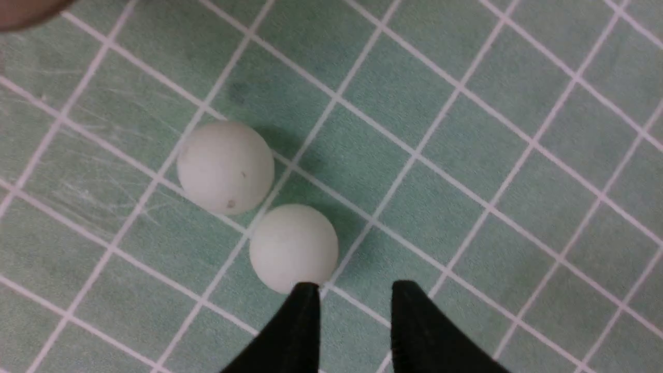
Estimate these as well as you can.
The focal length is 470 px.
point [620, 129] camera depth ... 25 centimeters
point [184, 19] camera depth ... 21 centimeters
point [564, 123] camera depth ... 24 centimeters
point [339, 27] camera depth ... 22 centimeters
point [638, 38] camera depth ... 24 centimeters
